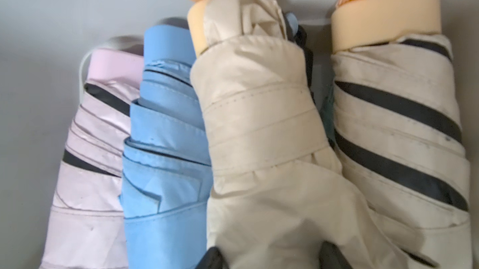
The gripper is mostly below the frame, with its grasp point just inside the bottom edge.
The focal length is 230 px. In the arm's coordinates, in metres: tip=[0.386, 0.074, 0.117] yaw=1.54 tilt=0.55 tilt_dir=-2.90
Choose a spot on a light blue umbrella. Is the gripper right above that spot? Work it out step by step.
Light blue umbrella: pixel (167, 181)
Going straight down, the gripper lands at: (273, 260)
Gap right in the picture ≈ -0.055 m
Gap up in the picture ≈ 0.028 m
Picture right, in the arm's axes = (cos(yaw), sin(yaw)) = (cos(1.54), sin(1.54)) = (0.031, 1.000)
Picture up, in the arm's axes = (-sin(yaw), cos(yaw)) = (-1.000, 0.031)
Move = gap right × picture right + gap up × picture up = -0.055 × (0.031, 1.000) + 0.028 × (-1.000, 0.031) = (-0.030, -0.054) m
Target = tip + move = (0.386, 0.074) + (-0.030, -0.054) = (0.356, 0.020) m
Length of the move = √((-0.030)² + (-0.054)²) = 0.062 m
Lined up (within 0.02 m)? 0.062 ≥ 0.02, so no
